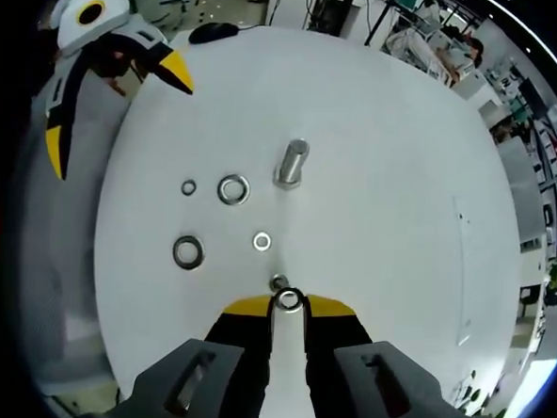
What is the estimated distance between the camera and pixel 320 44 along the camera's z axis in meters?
0.328

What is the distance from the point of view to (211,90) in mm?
249

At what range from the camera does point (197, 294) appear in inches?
7.06

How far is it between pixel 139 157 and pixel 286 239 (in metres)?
0.213

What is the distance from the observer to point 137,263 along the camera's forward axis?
17.7 centimetres

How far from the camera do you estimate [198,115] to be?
0.768ft

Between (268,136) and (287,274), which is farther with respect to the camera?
(268,136)

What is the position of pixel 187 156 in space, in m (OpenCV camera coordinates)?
(-0.109, -0.063, 0.217)

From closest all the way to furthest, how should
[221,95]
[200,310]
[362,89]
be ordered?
[200,310], [221,95], [362,89]

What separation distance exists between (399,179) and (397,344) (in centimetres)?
23.5

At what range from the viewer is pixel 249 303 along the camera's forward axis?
94mm

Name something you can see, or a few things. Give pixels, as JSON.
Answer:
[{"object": "small washer", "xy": [290, 301]}]

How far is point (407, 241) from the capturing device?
226 millimetres

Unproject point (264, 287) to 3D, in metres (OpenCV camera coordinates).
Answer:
(-0.014, 0.079, 0.191)

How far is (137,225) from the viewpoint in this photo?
0.615 feet

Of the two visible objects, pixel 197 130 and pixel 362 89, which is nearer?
pixel 197 130

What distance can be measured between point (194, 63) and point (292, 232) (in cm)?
33.6

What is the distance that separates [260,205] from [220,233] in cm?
5.1
